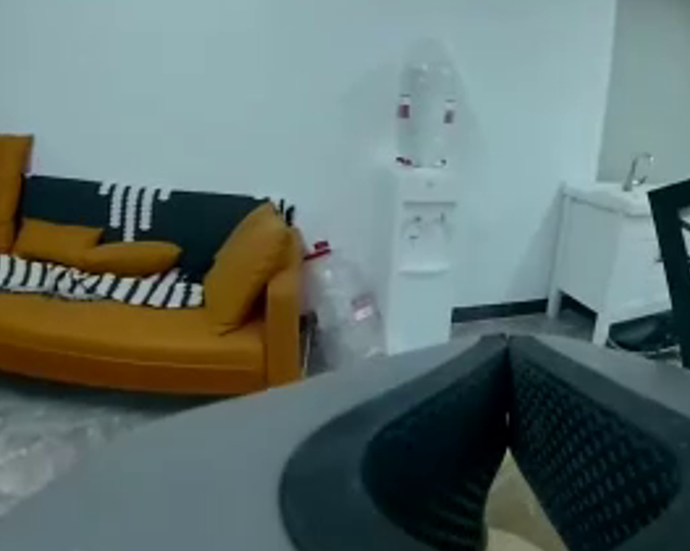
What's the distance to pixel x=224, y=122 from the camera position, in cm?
172.2 cm
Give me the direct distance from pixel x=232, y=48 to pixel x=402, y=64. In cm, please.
76.5 cm
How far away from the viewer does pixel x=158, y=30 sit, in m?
1.548 m
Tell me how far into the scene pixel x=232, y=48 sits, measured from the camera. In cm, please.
159.9 cm
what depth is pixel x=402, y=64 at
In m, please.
1.659 m
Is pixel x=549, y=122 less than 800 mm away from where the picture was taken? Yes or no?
no
